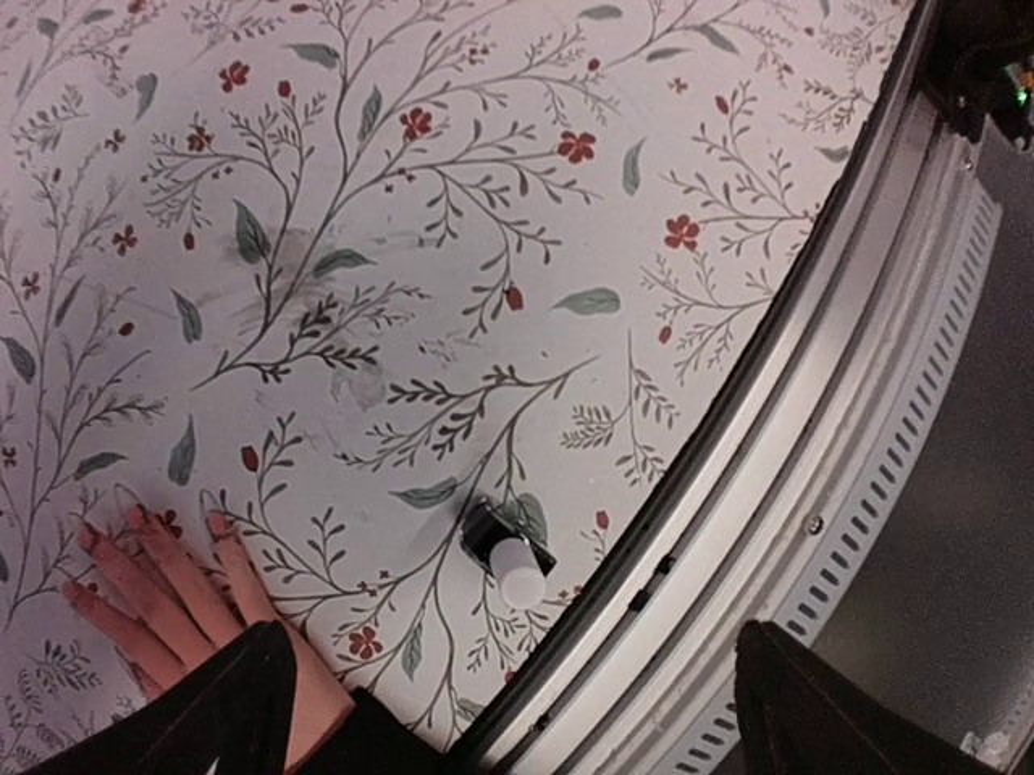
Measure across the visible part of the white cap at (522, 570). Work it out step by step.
Real span ≈ 1.4 cm
Edge pixels: (499, 583), (536, 564)
Span in the image = √((536 − 499)² + (583 − 564)²) = 42 px
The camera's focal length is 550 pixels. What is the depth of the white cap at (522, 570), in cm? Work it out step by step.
Depth = focal length × real span ÷ span in the image = 550 × 1.4 ÷ 42 = 18.3 cm
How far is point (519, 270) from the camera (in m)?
0.232
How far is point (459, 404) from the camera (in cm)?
22.8
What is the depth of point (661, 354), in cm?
24.1
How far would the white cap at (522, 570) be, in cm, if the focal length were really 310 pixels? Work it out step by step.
Depth = focal length × real span ÷ span in the image = 310 × 1.4 ÷ 42 = 10.3 cm
